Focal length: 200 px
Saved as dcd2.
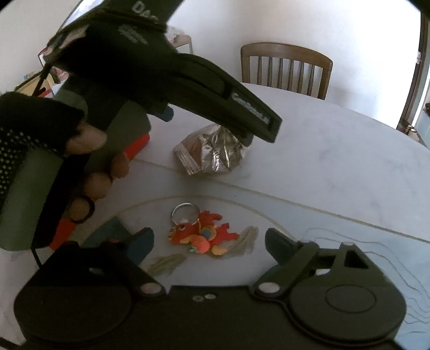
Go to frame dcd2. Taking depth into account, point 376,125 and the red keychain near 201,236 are 39.9 centimeters apart.
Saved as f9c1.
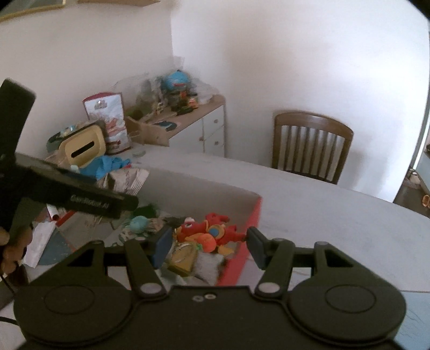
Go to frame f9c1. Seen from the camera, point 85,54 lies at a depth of 57.1 centimeters.
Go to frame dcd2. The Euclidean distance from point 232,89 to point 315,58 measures 90.8 centimeters.
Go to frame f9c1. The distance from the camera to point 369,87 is 71.9 centimeters.
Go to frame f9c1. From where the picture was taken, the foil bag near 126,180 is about 23.3 centimeters away.
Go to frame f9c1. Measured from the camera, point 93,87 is 67.7 centimeters away.
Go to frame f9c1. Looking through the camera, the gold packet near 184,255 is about 27.6 centimeters away.
